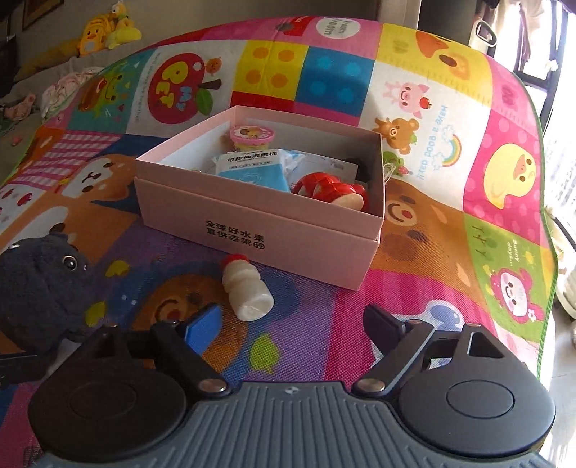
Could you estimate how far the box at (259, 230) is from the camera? It's about 19.0 cm away.
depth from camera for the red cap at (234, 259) Looks like 18.9 cm.
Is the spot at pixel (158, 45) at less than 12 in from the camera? Nope
